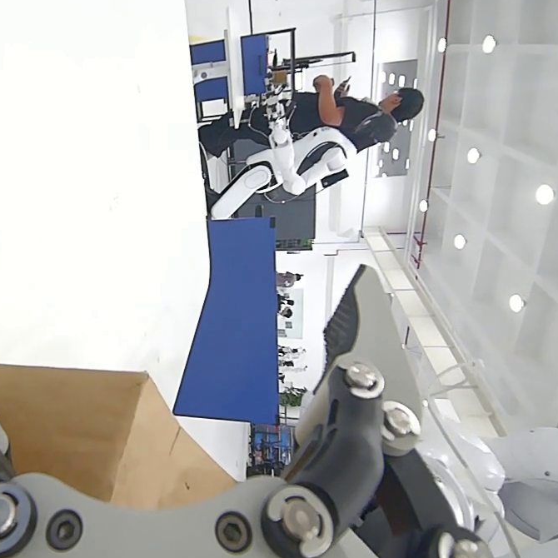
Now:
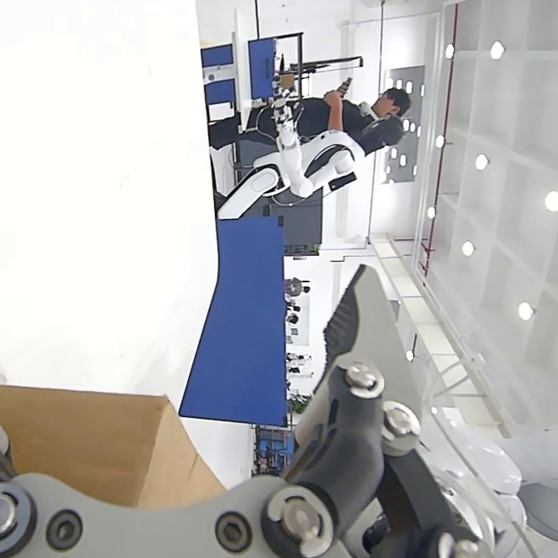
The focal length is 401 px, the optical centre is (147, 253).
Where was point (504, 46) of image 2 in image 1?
[495, 40]
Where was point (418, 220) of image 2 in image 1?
[410, 213]
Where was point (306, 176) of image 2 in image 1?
[299, 174]
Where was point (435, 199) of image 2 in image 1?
[428, 193]
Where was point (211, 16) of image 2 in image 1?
[203, 11]
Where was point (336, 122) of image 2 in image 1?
[328, 118]
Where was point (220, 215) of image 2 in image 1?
[212, 214]
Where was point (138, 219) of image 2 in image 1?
[129, 231]
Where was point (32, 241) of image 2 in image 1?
[24, 267]
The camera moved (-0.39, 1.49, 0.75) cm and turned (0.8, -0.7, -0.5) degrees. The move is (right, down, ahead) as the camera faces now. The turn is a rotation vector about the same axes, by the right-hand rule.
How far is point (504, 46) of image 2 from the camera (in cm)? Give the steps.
Match in image 1: (495, 40)
Lens distortion: too large to triangulate
Depth ≈ 471.0 cm
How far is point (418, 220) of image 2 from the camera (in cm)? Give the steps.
Match in image 1: (410, 213)
Lens distortion: too large to triangulate
Depth ≈ 630.3 cm
